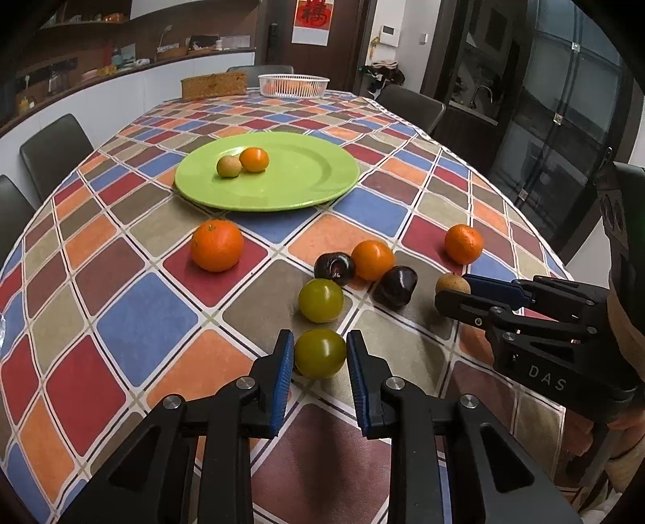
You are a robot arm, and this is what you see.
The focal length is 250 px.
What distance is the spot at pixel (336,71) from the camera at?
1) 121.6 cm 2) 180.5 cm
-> 2)
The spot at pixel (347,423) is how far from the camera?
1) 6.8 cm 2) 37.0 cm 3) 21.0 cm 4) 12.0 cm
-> 4)
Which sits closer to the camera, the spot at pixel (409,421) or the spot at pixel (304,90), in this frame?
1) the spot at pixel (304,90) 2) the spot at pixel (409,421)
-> 2)
